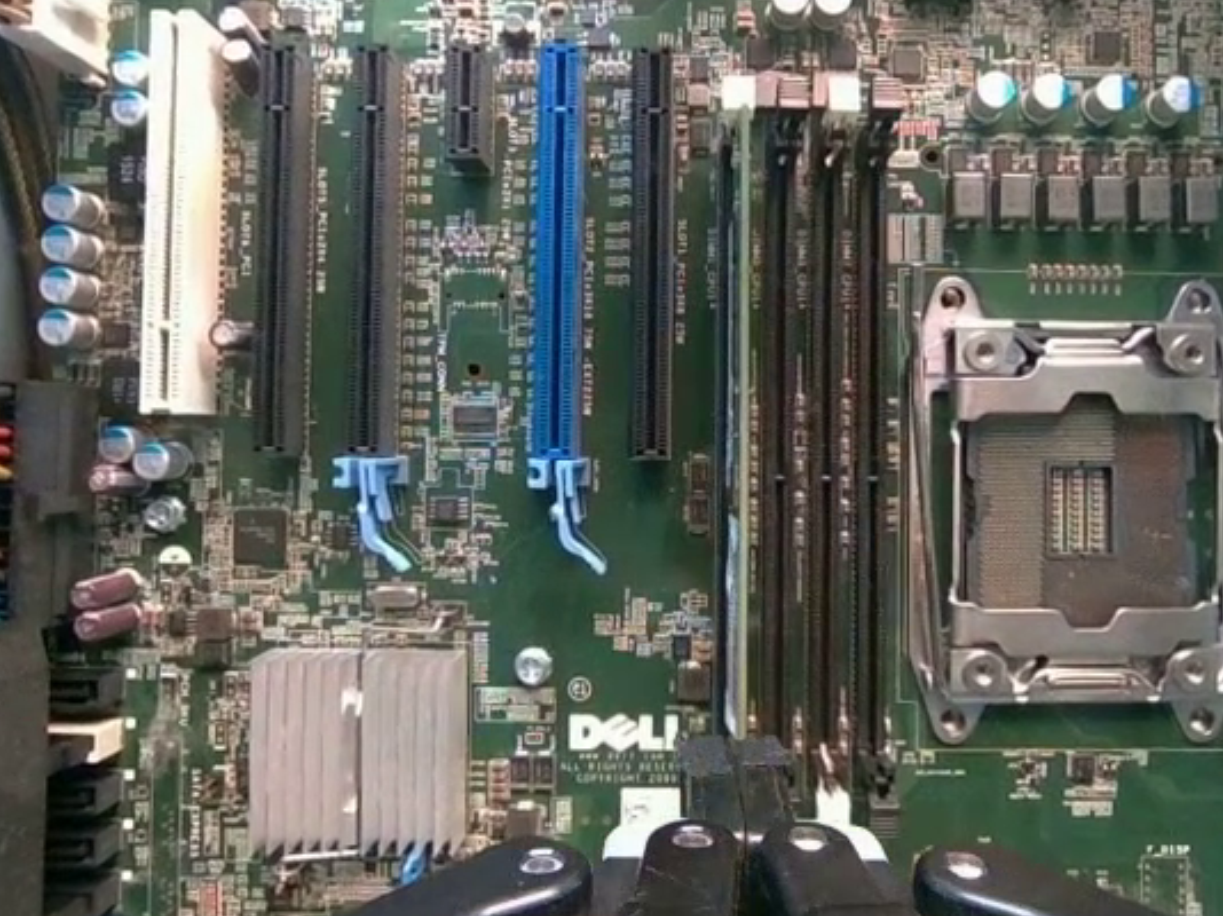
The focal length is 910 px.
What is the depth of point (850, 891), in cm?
8.7
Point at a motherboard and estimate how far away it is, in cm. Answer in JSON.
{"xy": [633, 324], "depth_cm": 20.0}
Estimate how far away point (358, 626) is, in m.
0.200
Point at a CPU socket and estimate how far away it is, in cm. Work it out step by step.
Position in the image: (1075, 449)
Endpoints: (1081, 325), (1084, 702)
Size in pixels = √((1084 − 1081)² + (702 − 325)²) = 377 px
Real size ≈ 8.3 cm
Depth = focal length × real size / size in pixels = 910 × 8.3 / 377 = 20.0 cm
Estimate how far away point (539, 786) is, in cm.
19.9
